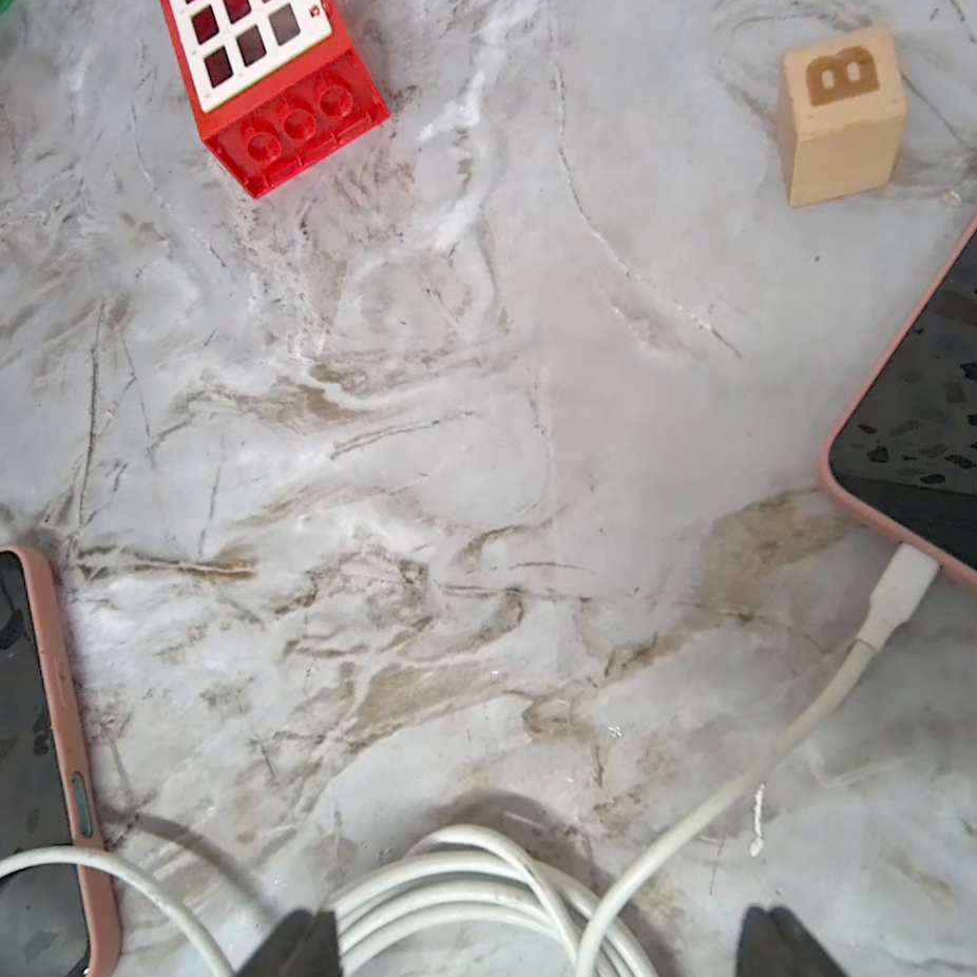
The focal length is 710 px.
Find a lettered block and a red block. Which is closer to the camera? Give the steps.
Lettered block: at (842, 115), depth: about 20.0 cm
Red block: at (279, 84), depth: about 25.1 cm
Comparison: 20.0 < 25.1
Closer to the camera: lettered block
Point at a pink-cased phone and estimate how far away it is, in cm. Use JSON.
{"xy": [863, 511], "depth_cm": 19.4}
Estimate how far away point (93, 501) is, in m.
0.272
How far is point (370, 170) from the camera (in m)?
0.273
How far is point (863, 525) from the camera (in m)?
0.203
